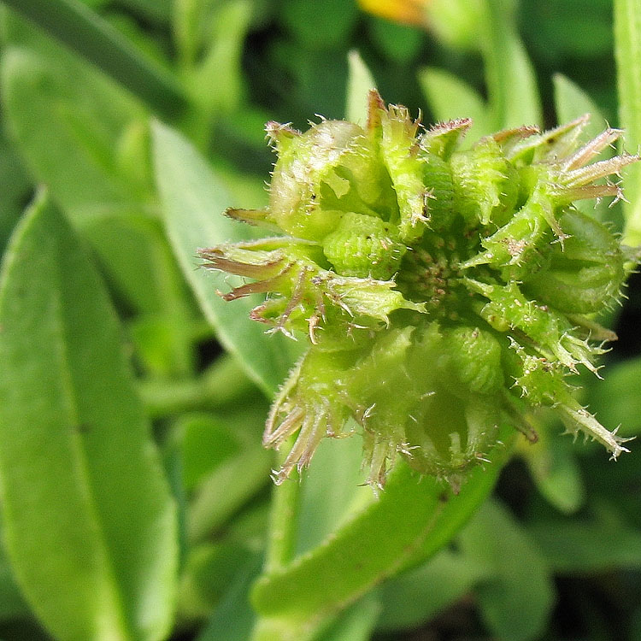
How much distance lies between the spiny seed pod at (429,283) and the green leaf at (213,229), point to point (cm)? 2.2 cm
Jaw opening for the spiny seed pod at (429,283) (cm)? 1.8 cm
